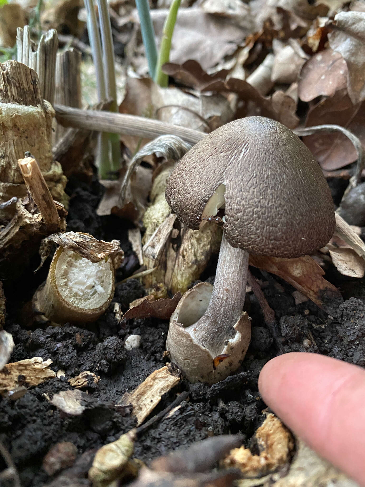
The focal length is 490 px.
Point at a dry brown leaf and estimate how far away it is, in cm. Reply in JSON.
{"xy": [242, 91], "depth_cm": 18.5}
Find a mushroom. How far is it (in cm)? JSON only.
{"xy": [251, 223], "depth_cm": 11.4}
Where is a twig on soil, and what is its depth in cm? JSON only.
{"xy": [122, 124], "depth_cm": 16.0}
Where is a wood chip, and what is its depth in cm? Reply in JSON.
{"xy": [267, 448], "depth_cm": 10.6}
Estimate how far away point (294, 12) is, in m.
0.232
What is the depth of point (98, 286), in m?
0.137
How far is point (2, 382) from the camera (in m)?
0.111
